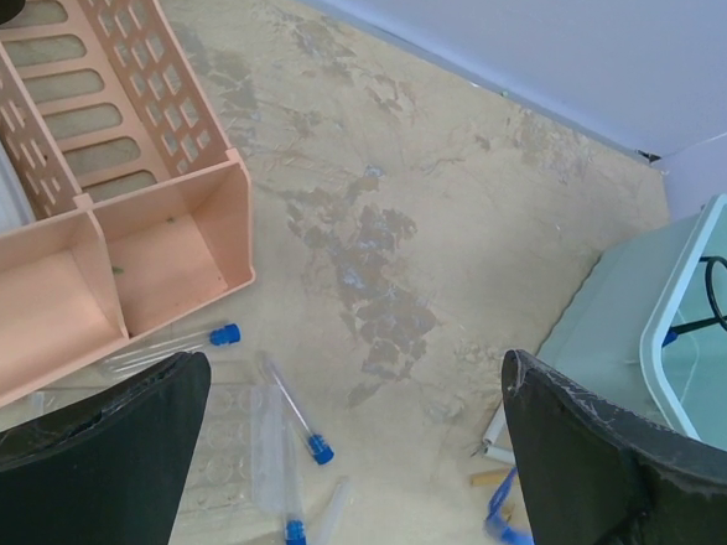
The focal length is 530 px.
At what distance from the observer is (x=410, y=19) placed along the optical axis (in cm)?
51.6

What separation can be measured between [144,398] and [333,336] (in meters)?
0.296

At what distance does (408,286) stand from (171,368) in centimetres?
34.1

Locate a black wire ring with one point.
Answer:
(721, 296)

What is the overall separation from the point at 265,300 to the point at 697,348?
54.6 cm

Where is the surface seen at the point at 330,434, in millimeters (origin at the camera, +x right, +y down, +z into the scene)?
(-24, 116, 382)

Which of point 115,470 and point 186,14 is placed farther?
point 186,14

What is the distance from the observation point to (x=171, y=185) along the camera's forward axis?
10.55 inches

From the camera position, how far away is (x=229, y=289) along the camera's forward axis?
32.1cm

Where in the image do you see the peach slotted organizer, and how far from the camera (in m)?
(170, 238), 0.347 m

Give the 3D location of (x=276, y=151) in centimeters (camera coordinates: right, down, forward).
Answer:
(-6.6, -9.2, 41.1)

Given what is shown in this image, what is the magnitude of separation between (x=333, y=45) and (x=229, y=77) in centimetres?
11.4

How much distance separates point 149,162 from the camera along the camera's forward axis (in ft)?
1.136

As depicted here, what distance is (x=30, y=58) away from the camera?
325 mm

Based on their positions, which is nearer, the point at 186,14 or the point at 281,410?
the point at 281,410

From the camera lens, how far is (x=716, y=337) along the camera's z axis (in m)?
0.612

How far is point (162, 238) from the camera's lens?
1.131ft

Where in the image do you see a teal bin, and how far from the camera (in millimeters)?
(616, 331), 443 millimeters

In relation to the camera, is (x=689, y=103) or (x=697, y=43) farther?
(x=689, y=103)

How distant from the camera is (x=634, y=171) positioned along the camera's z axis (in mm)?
746
